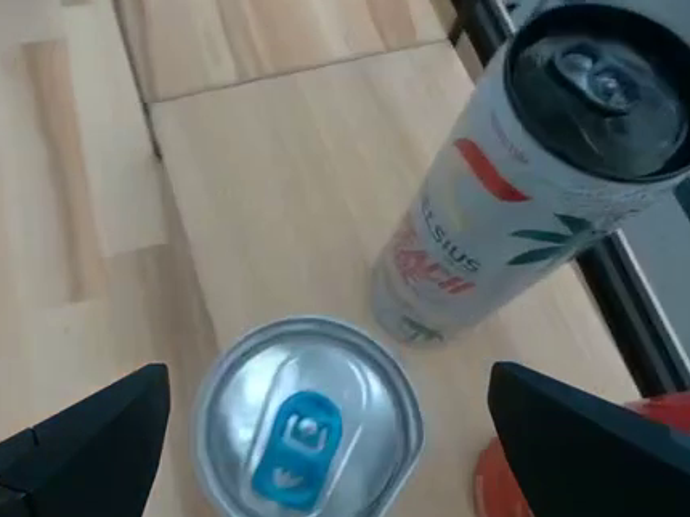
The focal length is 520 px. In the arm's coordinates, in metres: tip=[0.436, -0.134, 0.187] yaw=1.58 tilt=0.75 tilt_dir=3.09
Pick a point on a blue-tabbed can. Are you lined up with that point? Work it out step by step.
Blue-tabbed can: pixel (307, 437)
Going straight down, the gripper lands at: (330, 392)
Error right in the picture ≈ -0.006 m
Error up in the picture ≈ -0.010 m
Picture right, in the arm's axes = (cos(yaw), sin(yaw)) = (cos(1.58), sin(1.58)) = (-0.009, 1.000)
Picture up, in the arm's axes = (-sin(yaw), cos(yaw)) = (-1.000, -0.009)
Move = error right × picture right + error up × picture up = -0.006 × (-0.009, 1.000) + (-0.010) × (-1.000, -0.009) = (0.010, -0.006) m
Target = tip + move = (0.436, -0.134) + (0.010, -0.006) = (0.446, -0.140) m
Length of the move = √(0.010² + (-0.006)²) = 0.012 m
Lined up (within 0.02 m)? 0.012 < 0.02, so yes
